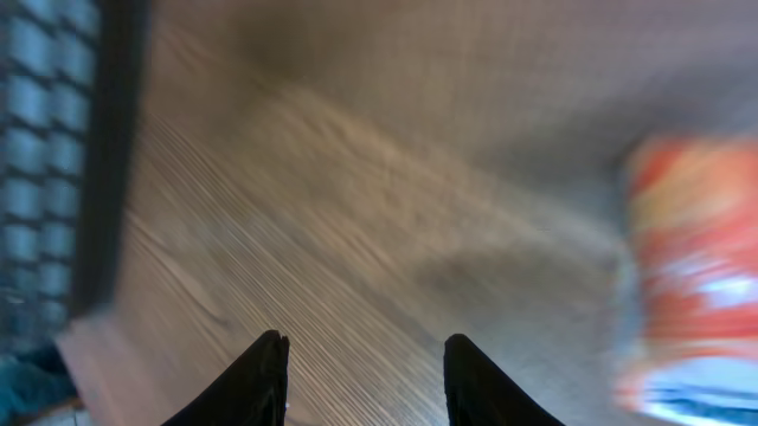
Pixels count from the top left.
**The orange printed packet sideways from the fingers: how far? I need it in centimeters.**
right: 10.0

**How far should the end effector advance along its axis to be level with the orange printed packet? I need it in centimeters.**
1.9

